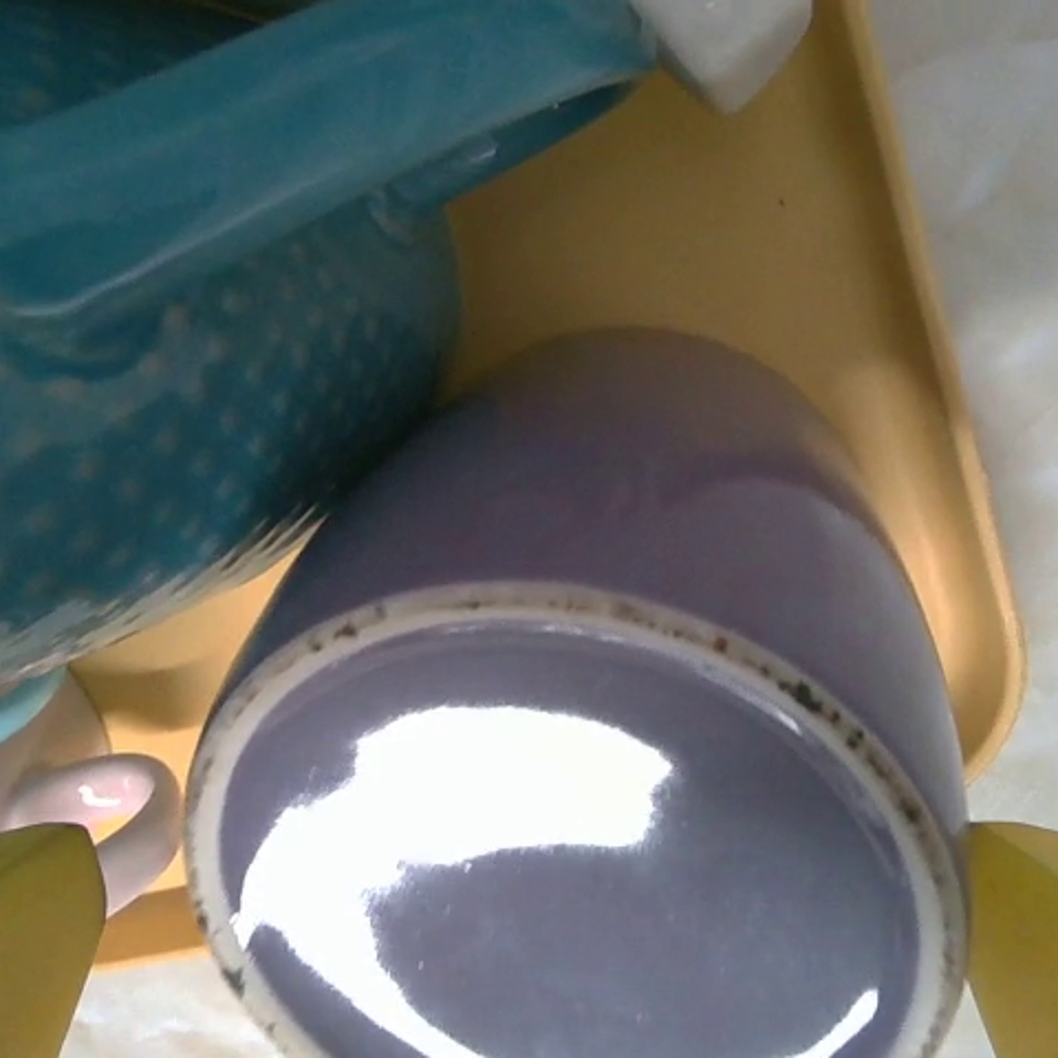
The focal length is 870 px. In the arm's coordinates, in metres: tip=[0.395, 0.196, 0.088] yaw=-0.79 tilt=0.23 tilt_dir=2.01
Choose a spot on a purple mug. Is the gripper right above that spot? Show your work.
Purple mug: at (587, 728)
Going straight down, the gripper lands at: (526, 865)
Error right in the image ≈ 0.007 m
Error up in the image ≈ 0.025 m
Image right, in the arm's axes = (cos(yaw), sin(yaw)) = (cos(-0.79), sin(-0.79)) = (0.704, -0.710)
Image up, in the arm's axes = (-sin(yaw), cos(yaw)) = (0.710, 0.704)
Move = error right × image right + error up × image up = 0.007 × (0.704, -0.710) + 0.025 × (0.710, 0.704) = (0.023, 0.013) m
Goal = tip + move = (0.395, 0.196) + (0.023, 0.013) = (0.418, 0.209) m
Length of the move = √(0.023² + 0.013²) = 0.026 m
Lined up (within 0.02 m)? 0.026 ≥ 0.02, so no
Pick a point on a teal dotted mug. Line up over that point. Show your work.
Teal dotted mug: at (100, 333)
Going straight down, the gripper lands at: (526, 865)
Error right in the image ≈ -0.033 m
Error up in the image ≈ 0.058 m
Image right, in the arm's axes = (cos(yaw), sin(yaw)) = (cos(-0.79), sin(-0.79)) = (0.704, -0.710)
Image up, in the arm's axes = (-sin(yaw), cos(yaw)) = (0.710, 0.704)
Move = error right × image right + error up × image up = -0.033 × (0.704, -0.710) + 0.058 × (0.710, 0.704) = (0.018, 0.064) m
Goal = tip + move = (0.395, 0.196) + (0.018, 0.064) = (0.413, 0.260) m
Length of the move = √(0.018² + 0.064²) = 0.066 m
Lined up before the move (within 0.02 m)? 0.066 ≥ 0.02, so no
